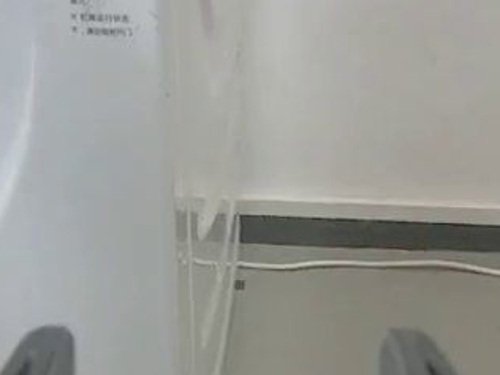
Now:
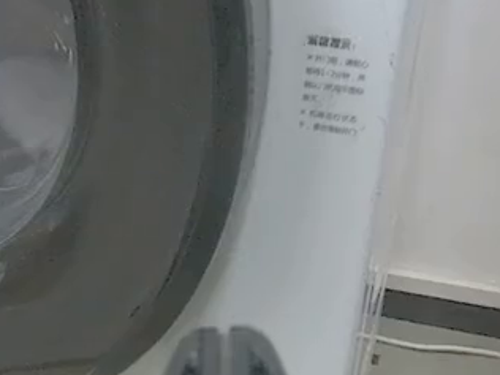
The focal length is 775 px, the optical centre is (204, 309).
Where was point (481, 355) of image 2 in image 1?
[342, 266]
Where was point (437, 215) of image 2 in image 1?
[280, 135]
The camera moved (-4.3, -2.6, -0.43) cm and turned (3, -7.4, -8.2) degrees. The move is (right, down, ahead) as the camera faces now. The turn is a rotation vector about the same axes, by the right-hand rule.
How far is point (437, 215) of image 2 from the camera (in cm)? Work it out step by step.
Match in image 1: (280, 135)
Lens distortion: small
Without the rotation = (280, 135) rotated by (-3, 7.4, 8.2) degrees = (403, 194)
Shift in x = 403 - 437 = -34 px
Pixels from centre = 403 - 204 = 199 px
Depth = (focal length * move right - pixels from centre * move ahead) / shift = (775 * (-4.3) - 199 * (-0.43)) / (-34) = (-3332.5 - (-85.57)) / (-34) = -3246.93 / (-34) = 95.5 cm
